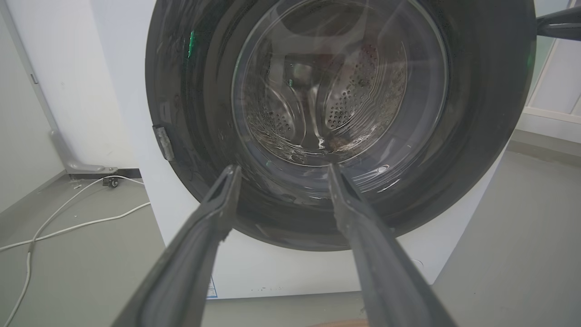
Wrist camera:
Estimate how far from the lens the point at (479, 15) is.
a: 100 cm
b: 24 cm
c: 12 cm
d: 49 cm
b
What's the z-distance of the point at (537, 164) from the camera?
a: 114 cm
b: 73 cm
a
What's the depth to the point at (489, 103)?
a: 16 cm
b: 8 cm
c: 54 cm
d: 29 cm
d
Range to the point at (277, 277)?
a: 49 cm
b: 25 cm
a
